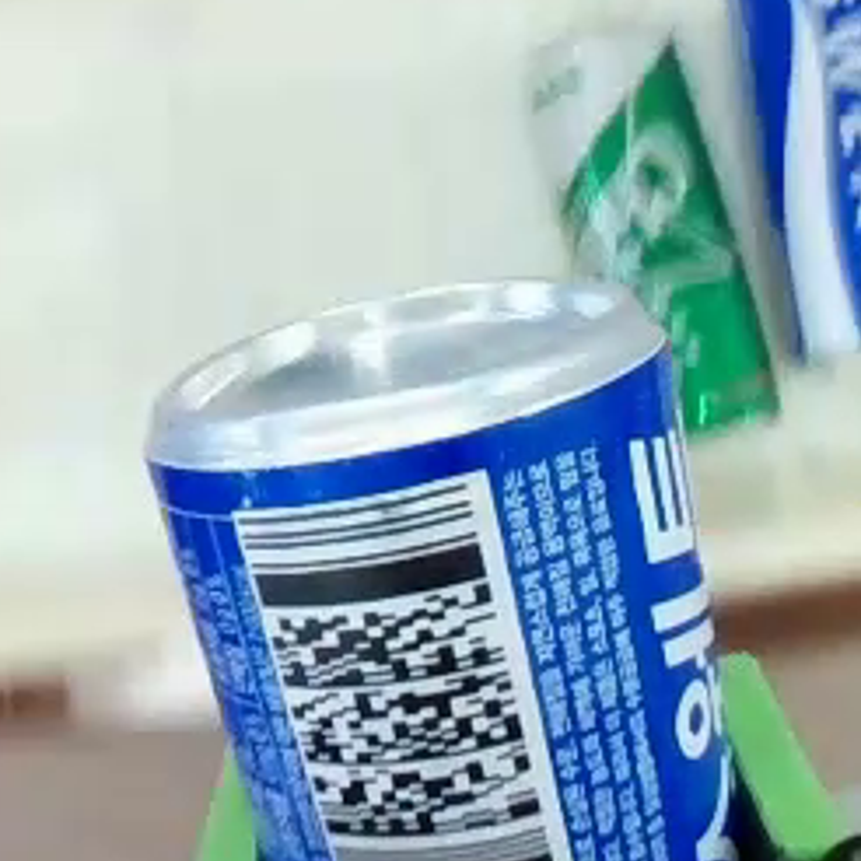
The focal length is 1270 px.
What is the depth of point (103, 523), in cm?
43.7
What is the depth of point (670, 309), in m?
0.37
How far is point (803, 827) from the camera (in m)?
0.11
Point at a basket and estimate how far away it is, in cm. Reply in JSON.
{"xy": [29, 26], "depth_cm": 45.7}
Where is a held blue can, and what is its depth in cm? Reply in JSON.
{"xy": [421, 624], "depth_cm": 10.1}
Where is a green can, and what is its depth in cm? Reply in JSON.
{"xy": [663, 215], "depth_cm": 37.4}
